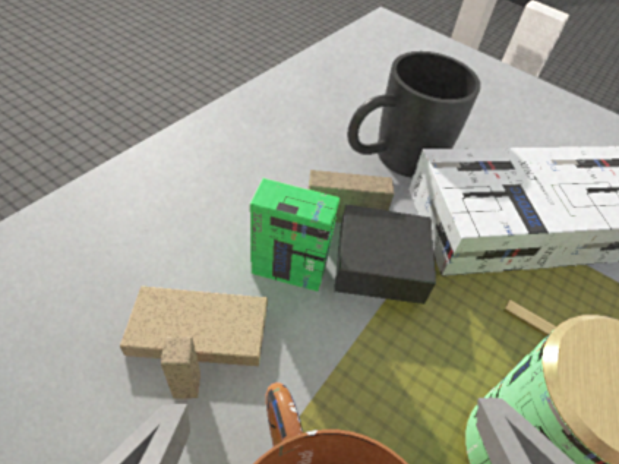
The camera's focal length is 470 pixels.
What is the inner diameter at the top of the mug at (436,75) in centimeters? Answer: 6.9
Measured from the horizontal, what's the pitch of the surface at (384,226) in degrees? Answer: 0
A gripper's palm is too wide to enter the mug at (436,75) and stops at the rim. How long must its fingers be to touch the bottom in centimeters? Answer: 8.5
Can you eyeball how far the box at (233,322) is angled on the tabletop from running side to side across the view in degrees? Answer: 4
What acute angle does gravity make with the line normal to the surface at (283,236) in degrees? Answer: 90
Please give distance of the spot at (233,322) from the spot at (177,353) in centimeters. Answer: 5.8
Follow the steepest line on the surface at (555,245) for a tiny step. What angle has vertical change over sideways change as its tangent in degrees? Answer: 90
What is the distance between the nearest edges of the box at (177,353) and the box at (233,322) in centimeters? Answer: 0.8
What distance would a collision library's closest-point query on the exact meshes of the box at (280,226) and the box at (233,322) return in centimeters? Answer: 2.3
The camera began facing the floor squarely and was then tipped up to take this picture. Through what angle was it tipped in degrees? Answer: 40
